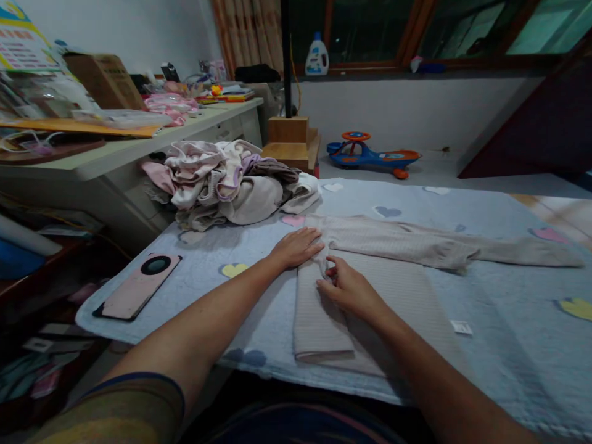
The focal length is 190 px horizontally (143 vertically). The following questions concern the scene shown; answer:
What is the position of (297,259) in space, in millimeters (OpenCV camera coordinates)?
(2, 100, 390)

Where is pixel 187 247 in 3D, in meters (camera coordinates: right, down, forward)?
(-0.269, 0.085, 0.463)

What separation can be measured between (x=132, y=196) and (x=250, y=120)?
949 mm

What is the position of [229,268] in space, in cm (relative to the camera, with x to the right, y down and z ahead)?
(-14.7, 13.7, 41.7)

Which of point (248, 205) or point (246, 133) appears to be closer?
point (248, 205)

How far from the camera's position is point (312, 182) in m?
0.55

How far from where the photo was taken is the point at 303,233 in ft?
1.55

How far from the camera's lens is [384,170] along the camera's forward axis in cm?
191.8

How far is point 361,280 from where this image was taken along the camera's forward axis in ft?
1.03

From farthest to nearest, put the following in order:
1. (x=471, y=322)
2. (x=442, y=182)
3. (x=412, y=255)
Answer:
(x=442, y=182), (x=412, y=255), (x=471, y=322)

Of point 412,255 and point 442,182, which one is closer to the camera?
point 412,255

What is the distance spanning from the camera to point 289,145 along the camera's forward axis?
912 millimetres

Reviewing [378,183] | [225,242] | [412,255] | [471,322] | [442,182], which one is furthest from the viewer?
[442,182]

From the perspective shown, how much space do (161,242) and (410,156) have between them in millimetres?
2115

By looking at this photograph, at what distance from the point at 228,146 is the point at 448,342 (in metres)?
0.65

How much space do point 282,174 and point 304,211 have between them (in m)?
0.16

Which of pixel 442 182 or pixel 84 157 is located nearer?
pixel 84 157

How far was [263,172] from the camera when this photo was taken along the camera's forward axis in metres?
0.48

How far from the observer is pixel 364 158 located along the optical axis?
6.217 ft

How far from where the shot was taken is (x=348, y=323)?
322 mm

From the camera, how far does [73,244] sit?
51.5 cm

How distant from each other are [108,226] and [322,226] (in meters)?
0.66

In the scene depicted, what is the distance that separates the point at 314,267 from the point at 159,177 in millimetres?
459
